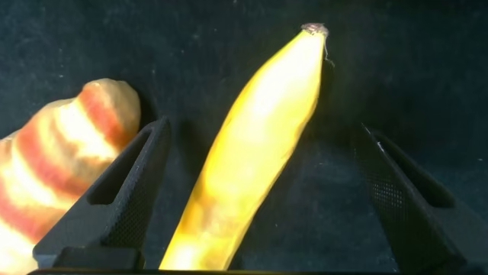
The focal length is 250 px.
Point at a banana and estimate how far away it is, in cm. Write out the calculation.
Position in the image: (252, 160)
Endpoints: (217, 135), (282, 168)
Span in the image = √((282 − 217)² + (168 − 135)²) = 73 px
Actual span ≈ 3.2 cm
Distance from the camera = focal length × actual span ÷ span in the image = 250 × 3.2 ÷ 73 = 11.0 cm
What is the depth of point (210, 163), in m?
0.110
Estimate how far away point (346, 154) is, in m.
0.136
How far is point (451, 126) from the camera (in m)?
0.128
